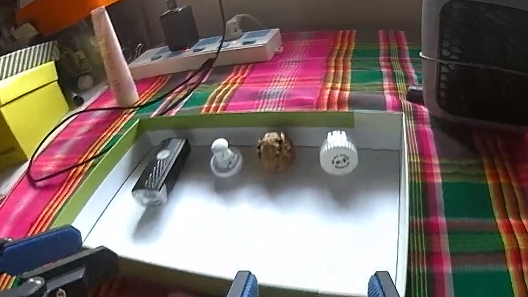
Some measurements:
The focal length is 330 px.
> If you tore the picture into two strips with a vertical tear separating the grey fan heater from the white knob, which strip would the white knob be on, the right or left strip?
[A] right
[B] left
B
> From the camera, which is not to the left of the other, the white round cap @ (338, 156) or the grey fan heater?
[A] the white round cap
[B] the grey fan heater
B
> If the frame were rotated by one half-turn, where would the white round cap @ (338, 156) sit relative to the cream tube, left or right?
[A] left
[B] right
A
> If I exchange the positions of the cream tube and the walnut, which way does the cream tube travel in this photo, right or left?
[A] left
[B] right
B
